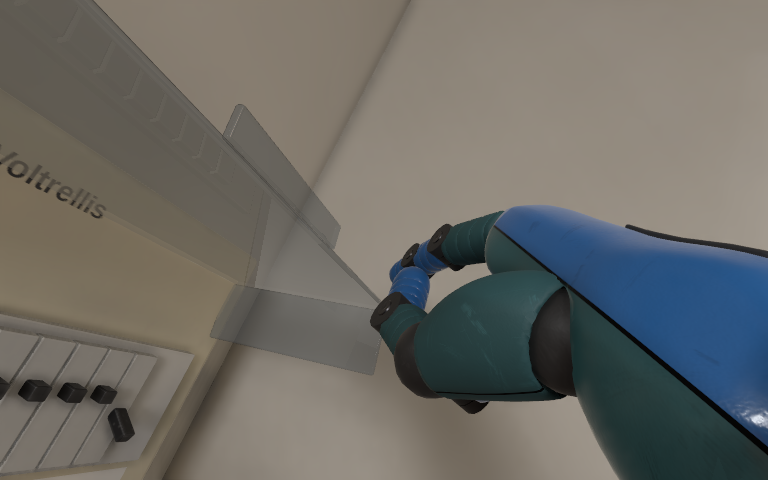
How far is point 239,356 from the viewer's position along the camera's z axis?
1.410 feet

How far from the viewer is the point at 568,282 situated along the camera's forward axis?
0.081 m

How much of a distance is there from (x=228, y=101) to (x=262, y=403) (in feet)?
0.961

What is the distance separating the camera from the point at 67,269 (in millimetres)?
193

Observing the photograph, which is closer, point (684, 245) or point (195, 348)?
point (684, 245)

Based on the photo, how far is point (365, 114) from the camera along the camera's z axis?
20.65 inches

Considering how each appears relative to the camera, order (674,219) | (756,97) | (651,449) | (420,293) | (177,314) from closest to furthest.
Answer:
(651,449) → (420,293) → (177,314) → (674,219) → (756,97)

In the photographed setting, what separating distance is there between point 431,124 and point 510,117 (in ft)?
0.307

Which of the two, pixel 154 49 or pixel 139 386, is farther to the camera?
pixel 154 49

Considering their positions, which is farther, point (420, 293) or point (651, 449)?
point (420, 293)

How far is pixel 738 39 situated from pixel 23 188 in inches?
25.06

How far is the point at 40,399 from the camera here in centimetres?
17.9

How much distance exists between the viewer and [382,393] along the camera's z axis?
37.8 centimetres

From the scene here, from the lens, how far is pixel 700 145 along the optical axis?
1.307 feet

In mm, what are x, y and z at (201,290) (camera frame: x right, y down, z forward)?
(-127, 35, 276)

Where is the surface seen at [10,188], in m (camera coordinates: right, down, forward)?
(-0.156, -0.021, 0.165)

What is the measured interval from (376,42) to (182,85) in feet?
1.031

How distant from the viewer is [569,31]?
1.629 ft

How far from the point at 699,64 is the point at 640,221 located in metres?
0.207

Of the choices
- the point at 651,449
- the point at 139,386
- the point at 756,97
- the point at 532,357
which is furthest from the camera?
the point at 756,97

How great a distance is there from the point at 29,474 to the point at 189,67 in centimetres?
27.3

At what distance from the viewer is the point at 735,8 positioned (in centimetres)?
45.1

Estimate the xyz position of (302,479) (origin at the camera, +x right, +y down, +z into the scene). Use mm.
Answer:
(-75, 221, 365)
